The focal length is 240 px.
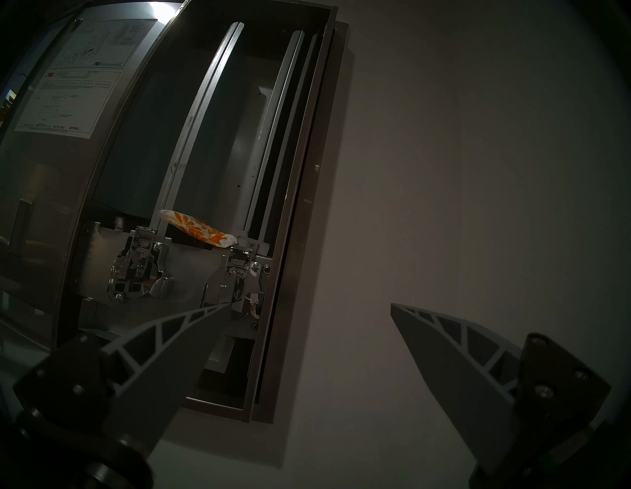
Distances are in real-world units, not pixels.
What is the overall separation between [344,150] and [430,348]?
1.163ft

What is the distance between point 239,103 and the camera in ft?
1.39

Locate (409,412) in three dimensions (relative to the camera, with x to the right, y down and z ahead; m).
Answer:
(0.145, 0.253, 0.320)

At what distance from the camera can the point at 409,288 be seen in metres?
0.35

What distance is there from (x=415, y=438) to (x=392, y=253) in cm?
28.6

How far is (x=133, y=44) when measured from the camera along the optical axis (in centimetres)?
32.7

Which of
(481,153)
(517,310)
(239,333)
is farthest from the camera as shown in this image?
(481,153)

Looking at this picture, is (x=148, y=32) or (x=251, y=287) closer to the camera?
(x=251, y=287)

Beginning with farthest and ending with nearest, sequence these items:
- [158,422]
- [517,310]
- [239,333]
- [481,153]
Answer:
[481,153] > [517,310] > [239,333] > [158,422]

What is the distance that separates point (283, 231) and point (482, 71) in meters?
0.48

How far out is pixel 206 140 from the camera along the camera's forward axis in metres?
0.35

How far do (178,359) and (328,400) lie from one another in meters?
0.31

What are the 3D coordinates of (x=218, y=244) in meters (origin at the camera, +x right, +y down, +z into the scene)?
(-0.113, 0.002, 0.288)

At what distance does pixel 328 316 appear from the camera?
33.5cm

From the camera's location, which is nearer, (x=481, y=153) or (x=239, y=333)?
(x=239, y=333)

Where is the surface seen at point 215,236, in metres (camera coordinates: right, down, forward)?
(-0.121, -0.008, 0.296)

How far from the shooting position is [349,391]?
0.32m

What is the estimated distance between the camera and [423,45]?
448mm

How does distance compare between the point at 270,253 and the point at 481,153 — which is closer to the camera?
the point at 270,253

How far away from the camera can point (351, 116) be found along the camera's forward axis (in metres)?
0.39

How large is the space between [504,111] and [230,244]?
0.47 meters

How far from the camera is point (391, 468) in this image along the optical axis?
0.991 feet

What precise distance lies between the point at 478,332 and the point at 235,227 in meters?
0.29
